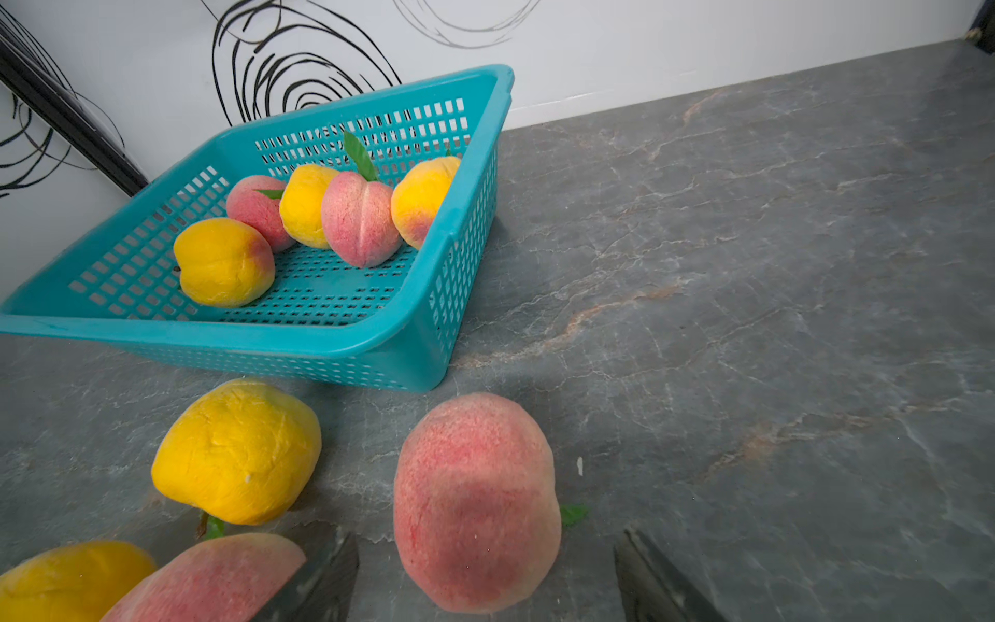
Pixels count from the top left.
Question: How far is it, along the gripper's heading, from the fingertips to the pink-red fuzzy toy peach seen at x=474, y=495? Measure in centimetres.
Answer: 2.3 cm

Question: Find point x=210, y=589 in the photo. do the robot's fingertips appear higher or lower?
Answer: Higher

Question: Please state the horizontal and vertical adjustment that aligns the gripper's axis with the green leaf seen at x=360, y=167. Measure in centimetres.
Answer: 11.6 cm to the left, then 5.6 cm up

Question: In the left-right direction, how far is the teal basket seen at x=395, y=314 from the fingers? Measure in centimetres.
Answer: 4.2 cm to the left

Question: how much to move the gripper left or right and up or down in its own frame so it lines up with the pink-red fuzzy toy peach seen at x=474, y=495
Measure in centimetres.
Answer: 1.0 cm to the left, then 2.5 cm down

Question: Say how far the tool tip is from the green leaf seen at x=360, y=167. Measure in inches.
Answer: 11.3 in

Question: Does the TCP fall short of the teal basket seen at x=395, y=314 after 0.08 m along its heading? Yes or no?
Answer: No

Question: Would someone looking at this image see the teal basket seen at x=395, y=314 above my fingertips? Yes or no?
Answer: Yes

